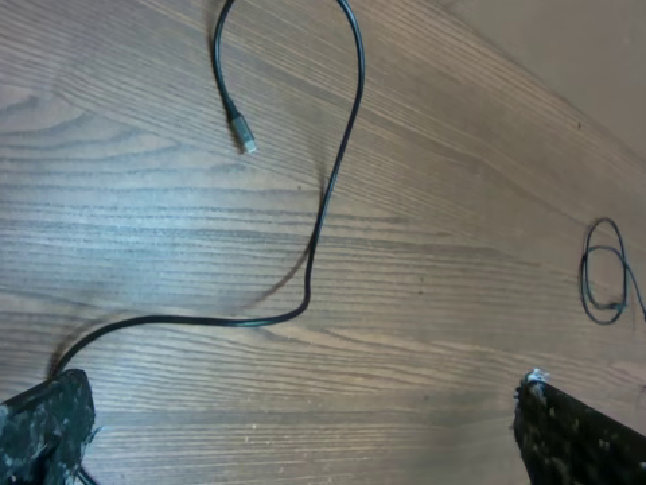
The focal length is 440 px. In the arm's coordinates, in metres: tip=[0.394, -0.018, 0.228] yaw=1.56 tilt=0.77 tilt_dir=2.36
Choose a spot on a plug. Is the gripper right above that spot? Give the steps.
Plug: at (237, 123)
Going straight down, the gripper lands at: (108, 311)
Gap right in the image ≈ 0.086 m
Gap up in the image ≈ 0.143 m
Image right, in the arm's axes = (cos(yaw), sin(yaw)) = (cos(1.56), sin(1.56)) = (0.011, 1.000)
Image up, in the arm's axes = (-sin(yaw), cos(yaw)) = (-1.000, 0.011)
Move = gap right × image right + gap up × image up = 0.086 × (0.011, 1.000) + 0.143 × (-1.000, 0.011) = (-0.142, 0.088) m
Target = tip + move = (0.394, -0.018) + (-0.142, 0.088) = (0.252, 0.070) m
Length of the move = √((-0.142)² + 0.088²) = 0.167 m
Lined up (within 0.02 m)? 0.167 ≥ 0.02, so no
